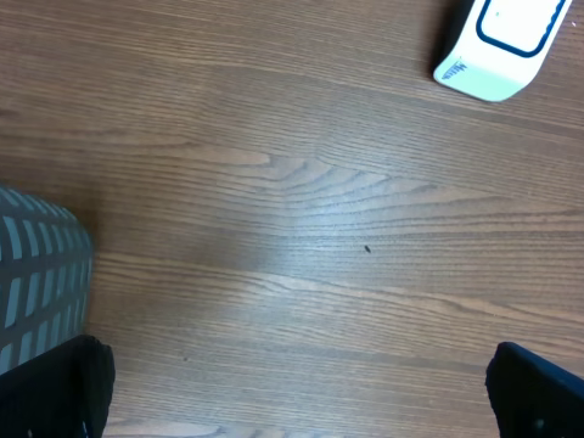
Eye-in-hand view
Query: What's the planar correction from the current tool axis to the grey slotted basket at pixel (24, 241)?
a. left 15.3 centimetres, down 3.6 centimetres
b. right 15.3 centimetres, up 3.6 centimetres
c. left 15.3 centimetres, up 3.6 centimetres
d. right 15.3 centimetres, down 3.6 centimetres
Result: a
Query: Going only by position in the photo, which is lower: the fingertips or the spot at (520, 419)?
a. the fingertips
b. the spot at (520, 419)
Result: b
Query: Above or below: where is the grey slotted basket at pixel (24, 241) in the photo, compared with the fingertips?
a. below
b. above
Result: b
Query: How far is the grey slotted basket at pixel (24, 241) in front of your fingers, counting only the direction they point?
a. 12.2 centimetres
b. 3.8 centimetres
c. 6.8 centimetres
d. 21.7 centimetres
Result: a
